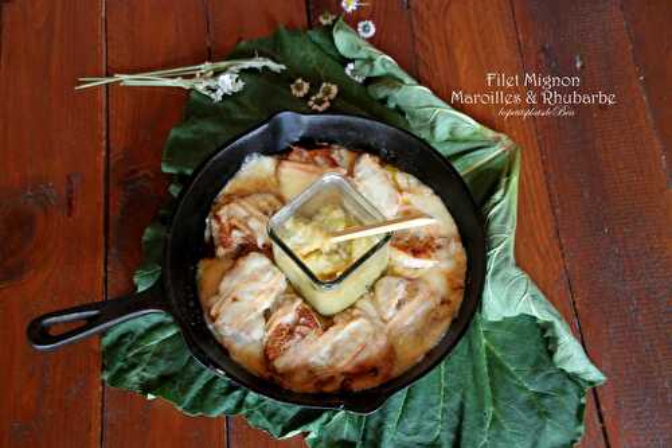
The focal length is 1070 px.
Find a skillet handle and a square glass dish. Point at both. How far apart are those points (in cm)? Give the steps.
Skillet handle: pixel (93, 318), depth ≈ 87.1 cm
Square glass dish: pixel (324, 256), depth ≈ 90.6 cm
Difference across the image ≈ 19.4 cm
Depth difference = 90.6 - 87.1 = 3.5 cm
Distance = sqrt(difference across the image^2 + depth difference^2) = sqrt(19.4^2 + 3.5^2) = 19.7 cm
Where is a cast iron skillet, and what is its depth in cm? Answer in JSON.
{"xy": [194, 249], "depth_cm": 96.0}
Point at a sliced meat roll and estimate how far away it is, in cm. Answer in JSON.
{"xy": [246, 307], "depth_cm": 90.6}
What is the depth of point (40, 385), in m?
0.988
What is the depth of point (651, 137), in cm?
110.6
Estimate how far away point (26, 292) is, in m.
1.018
